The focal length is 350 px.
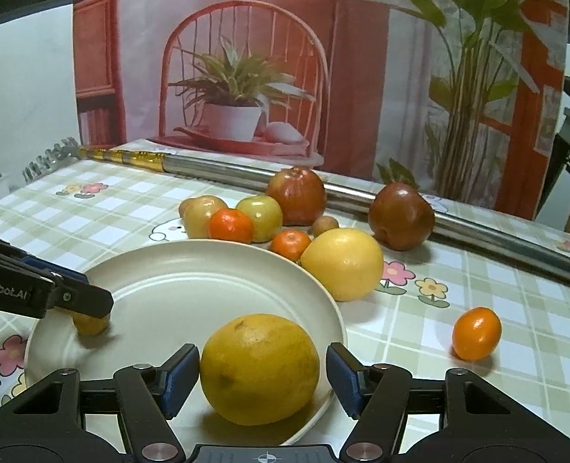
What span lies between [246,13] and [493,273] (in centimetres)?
71.5

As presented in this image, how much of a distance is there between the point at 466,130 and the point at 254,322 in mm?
708

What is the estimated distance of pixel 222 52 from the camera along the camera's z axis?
736 millimetres

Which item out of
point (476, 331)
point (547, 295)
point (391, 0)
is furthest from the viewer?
point (391, 0)

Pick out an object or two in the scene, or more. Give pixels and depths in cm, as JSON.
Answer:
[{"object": "big yellow citrus", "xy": [261, 368], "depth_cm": 12.0}, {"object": "cream plate", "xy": [186, 278], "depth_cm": 27.6}]

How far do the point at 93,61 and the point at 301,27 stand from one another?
608 mm

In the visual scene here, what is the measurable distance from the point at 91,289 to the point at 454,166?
2.407 ft

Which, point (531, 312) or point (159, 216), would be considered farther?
point (159, 216)

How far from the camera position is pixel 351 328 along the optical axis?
9.82 inches

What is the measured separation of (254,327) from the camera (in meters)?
0.131

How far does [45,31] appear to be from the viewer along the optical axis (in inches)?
39.78

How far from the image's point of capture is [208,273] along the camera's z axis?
0.927ft

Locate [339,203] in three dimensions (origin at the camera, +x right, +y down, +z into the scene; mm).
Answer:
(67, -35, 426)

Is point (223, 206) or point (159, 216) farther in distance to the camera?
point (159, 216)

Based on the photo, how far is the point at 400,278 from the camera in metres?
0.313

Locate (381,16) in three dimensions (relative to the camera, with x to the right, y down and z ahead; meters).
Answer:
(0.204, -0.453, 0.609)

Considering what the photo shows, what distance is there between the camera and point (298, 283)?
10.12 inches

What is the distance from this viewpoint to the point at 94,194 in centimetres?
45.6
